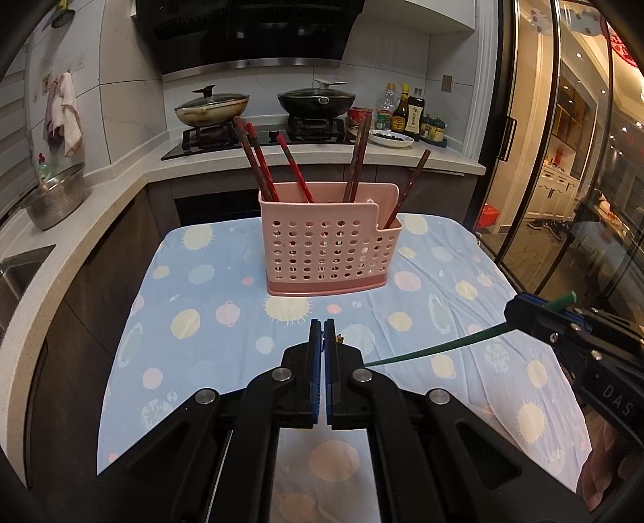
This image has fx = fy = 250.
* **breadth of the pink holder (inches):** 7
* **lens-to-blue spotted cloth distance (inches):** 12
